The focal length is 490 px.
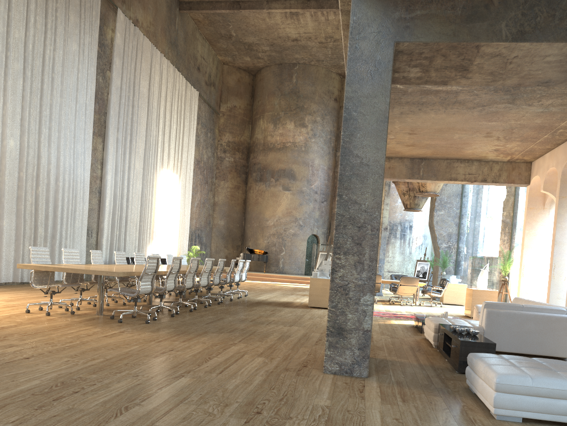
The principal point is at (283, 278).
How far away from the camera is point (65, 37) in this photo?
12.9 meters

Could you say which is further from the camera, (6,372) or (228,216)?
(228,216)

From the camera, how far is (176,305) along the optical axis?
10096 mm

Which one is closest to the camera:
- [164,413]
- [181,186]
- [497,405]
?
[164,413]

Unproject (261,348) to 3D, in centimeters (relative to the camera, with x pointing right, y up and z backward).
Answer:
(-28, -85, -598)

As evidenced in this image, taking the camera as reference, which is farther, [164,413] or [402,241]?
[402,241]

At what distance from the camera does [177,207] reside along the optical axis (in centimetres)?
2155

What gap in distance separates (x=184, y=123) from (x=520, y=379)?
20.3 meters

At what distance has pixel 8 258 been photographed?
37.8ft

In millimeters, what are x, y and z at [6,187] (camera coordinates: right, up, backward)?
(-6384, 2096, -11210)

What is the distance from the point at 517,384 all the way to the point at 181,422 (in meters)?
2.48

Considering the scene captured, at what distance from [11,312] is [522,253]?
1093cm

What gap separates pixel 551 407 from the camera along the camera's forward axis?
363cm

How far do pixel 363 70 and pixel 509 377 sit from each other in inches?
122

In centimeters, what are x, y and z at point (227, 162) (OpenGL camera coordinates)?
(-314, 651, -2721)

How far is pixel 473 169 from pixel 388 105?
8092mm

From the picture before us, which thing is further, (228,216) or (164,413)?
(228,216)

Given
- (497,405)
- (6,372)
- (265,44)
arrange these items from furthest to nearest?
(265,44)
(6,372)
(497,405)

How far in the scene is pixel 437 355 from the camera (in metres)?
6.39

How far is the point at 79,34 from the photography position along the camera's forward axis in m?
13.6

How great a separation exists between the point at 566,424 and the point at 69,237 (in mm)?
13252

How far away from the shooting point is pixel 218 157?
27.0 m

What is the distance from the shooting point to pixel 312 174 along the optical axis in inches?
1036
